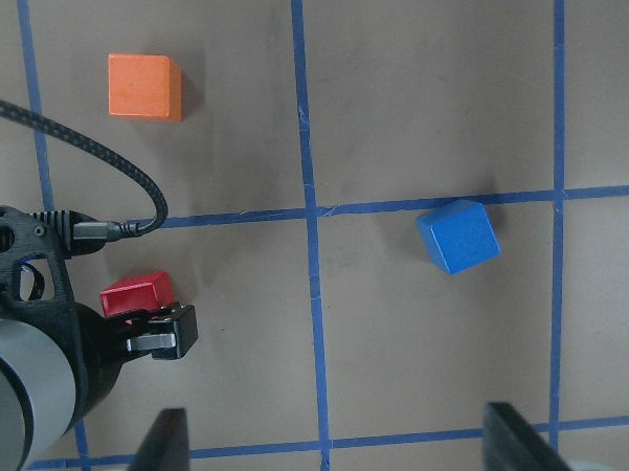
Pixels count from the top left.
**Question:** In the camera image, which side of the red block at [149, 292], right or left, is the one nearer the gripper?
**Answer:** right

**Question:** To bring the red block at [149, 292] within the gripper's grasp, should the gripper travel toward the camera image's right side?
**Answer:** no

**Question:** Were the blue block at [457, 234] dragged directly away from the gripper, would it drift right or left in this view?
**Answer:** right

